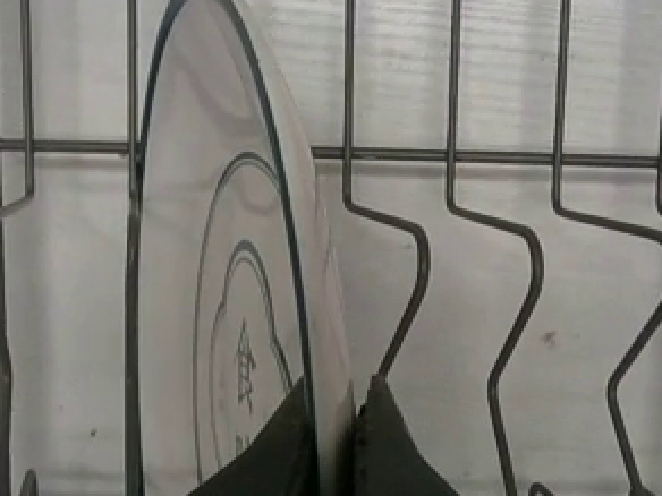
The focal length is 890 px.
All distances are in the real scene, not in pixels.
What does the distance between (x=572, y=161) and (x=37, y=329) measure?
7.03 inches

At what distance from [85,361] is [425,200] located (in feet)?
0.40

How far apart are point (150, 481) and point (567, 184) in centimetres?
16.6

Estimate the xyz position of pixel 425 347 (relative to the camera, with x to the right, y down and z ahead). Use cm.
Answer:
(3.0, 3.2, 28.4)

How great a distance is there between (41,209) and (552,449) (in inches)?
7.14

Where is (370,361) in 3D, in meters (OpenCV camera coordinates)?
(0.013, 0.037, 0.285)

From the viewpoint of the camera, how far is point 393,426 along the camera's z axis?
0.388 ft

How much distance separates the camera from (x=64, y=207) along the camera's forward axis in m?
0.29

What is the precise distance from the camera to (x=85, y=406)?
0.962 ft

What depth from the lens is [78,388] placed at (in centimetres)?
29.3

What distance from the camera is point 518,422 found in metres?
0.28

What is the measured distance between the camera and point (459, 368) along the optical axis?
0.28m

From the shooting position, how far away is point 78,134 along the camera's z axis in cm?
28.3

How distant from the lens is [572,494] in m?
0.29

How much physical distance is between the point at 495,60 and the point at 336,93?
1.95 inches

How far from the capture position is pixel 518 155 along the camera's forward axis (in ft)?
0.90

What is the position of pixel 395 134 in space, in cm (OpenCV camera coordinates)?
(2.0, -3.5, 27.7)

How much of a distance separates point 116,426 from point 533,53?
0.18 meters
